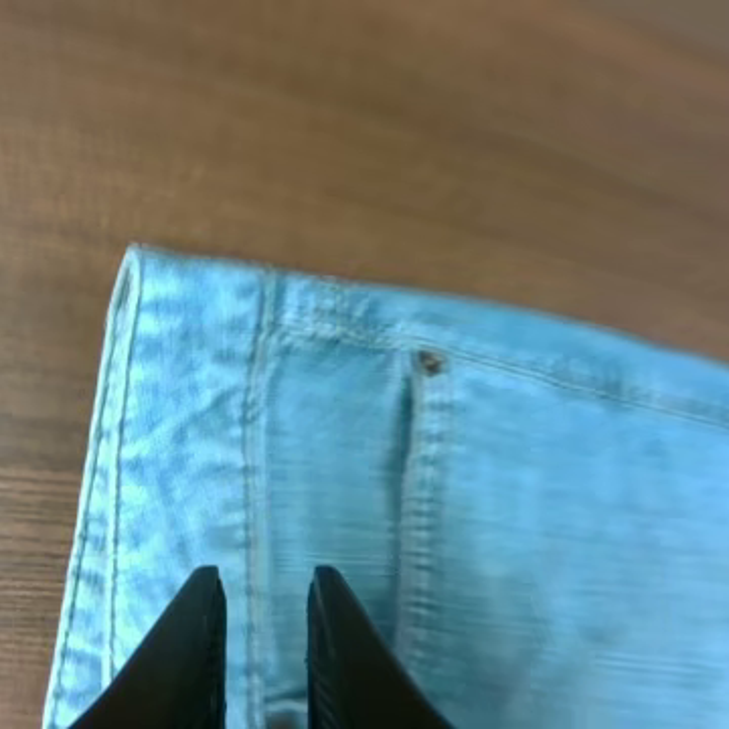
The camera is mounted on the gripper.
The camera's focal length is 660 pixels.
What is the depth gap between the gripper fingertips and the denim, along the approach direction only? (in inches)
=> Approximately 4.3 in
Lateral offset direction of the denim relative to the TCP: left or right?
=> Right
